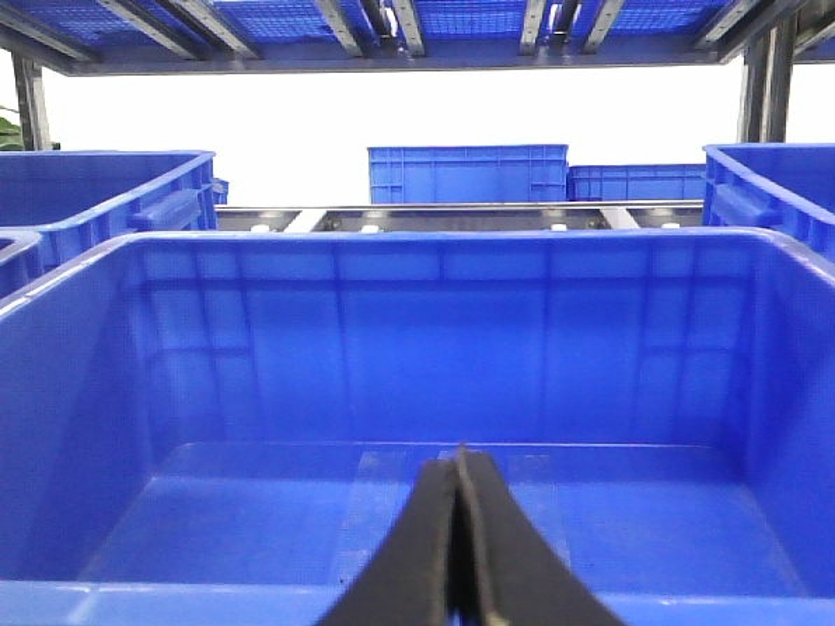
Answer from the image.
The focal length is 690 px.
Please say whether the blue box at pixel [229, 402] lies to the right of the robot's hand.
No

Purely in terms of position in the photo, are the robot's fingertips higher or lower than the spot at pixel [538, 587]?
Higher

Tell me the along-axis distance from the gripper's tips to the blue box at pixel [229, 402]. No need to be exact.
Approximately 35 centimetres

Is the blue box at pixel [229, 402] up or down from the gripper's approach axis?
Down

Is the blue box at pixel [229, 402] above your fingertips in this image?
Yes

